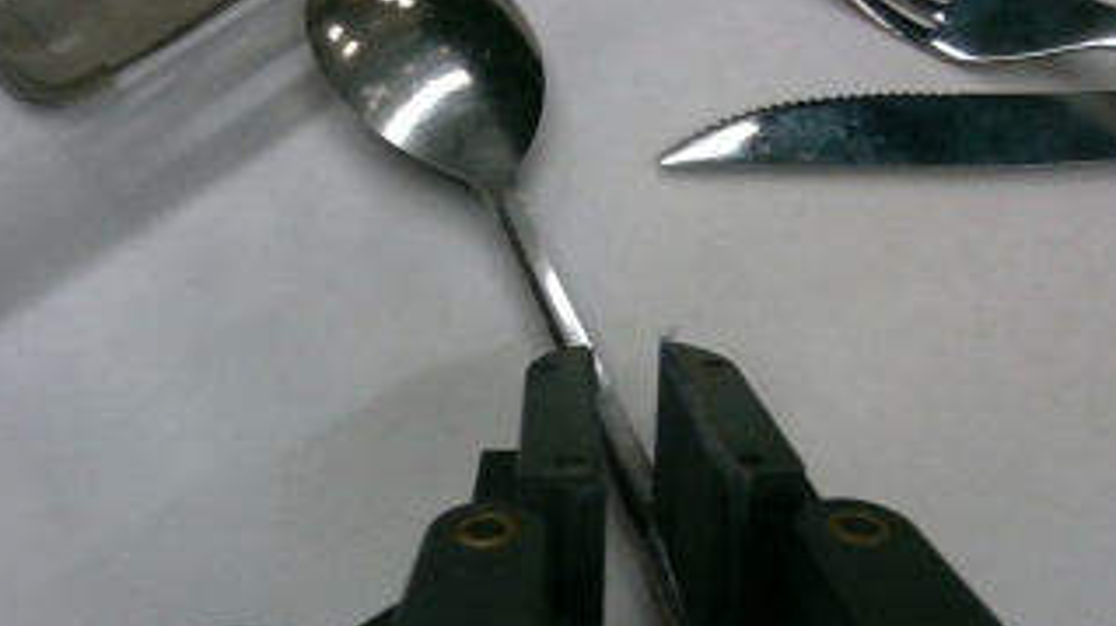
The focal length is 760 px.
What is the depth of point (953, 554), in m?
0.119
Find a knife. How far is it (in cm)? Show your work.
Position in the image: (876, 131)
Endpoints: (982, 97), (983, 167)
Apparent size = √((983 - 982)² + (167 - 97)²) = 70 px
Real size ≈ 1.3 cm
Distance = focal length × real size / apparent size = 760 × 1.3 / 70 = 14.1 cm
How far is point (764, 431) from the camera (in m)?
0.079
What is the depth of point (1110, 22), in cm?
13.5
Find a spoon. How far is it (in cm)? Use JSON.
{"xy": [418, 29], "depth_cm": 12.4}
